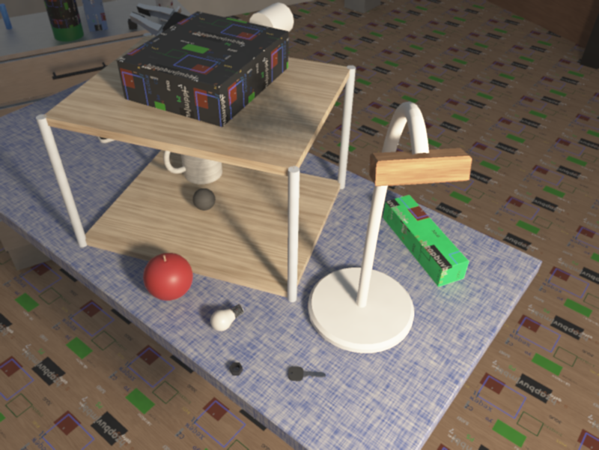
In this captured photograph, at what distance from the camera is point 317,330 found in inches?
32.07

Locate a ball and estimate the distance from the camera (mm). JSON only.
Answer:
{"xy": [204, 199], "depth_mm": 973}

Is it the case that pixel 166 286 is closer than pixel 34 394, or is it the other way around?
pixel 166 286

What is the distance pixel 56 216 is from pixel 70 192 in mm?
154

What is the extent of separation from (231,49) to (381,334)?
46.4 cm

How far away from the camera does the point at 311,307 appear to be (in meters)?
0.832

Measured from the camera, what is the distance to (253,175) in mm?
1079

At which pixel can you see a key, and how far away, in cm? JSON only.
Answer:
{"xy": [301, 373], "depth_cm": 76.4}

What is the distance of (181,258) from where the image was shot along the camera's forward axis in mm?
844

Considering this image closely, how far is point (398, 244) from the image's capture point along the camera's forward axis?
3.160 feet

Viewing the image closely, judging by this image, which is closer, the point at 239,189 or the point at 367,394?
the point at 367,394

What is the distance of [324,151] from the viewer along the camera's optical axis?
8.294 ft

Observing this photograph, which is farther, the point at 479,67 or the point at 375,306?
the point at 479,67

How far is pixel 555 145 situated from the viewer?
2.599 metres

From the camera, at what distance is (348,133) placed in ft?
3.257

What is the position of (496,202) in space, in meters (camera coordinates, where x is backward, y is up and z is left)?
(-2.279, 0.093, -0.802)

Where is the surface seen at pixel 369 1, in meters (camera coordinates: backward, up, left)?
(-3.728, 1.481, -0.465)

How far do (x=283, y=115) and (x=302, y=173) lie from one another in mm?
295

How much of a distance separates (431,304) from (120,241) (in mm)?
516
